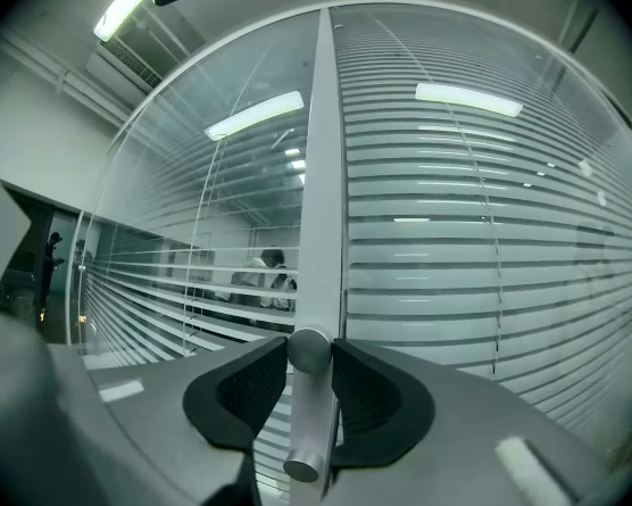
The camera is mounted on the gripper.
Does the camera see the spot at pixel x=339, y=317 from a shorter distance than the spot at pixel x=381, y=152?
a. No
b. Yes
b. Yes

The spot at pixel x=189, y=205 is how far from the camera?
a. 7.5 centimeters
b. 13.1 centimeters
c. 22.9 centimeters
c. 22.9 centimeters

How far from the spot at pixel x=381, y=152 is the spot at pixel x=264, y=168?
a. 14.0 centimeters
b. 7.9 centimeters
a. 14.0 centimeters

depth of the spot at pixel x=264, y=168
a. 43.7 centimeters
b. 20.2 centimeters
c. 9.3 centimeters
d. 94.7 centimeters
b. 20.2 centimeters

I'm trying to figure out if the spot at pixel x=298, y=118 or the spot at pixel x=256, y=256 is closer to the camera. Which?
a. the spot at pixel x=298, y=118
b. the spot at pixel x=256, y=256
b. the spot at pixel x=256, y=256

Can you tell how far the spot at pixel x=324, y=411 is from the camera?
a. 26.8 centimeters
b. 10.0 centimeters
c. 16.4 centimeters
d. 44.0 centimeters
b. 10.0 centimeters

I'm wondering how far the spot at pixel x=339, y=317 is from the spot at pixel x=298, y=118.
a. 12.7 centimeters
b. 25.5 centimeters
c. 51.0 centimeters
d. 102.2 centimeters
b. 25.5 centimeters

